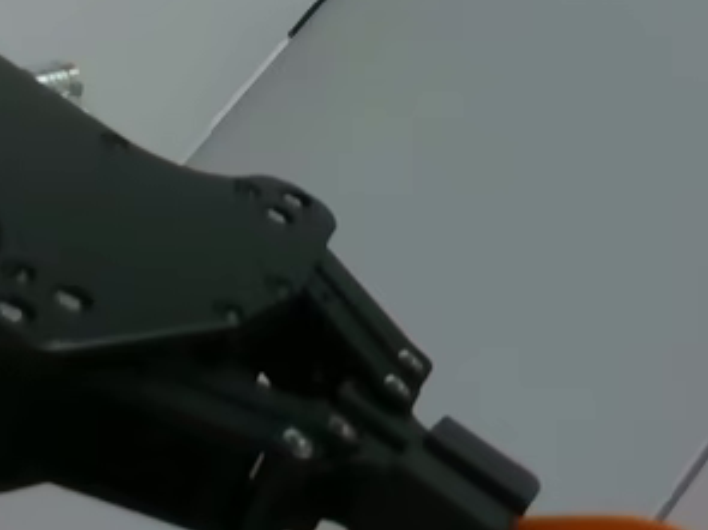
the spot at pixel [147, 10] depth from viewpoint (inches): 31.6
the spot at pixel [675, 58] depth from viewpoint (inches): 27.5
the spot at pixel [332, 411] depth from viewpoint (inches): 8.2
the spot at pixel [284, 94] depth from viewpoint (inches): 32.8
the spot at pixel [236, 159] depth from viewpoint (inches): 32.5
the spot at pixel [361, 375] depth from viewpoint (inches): 8.6
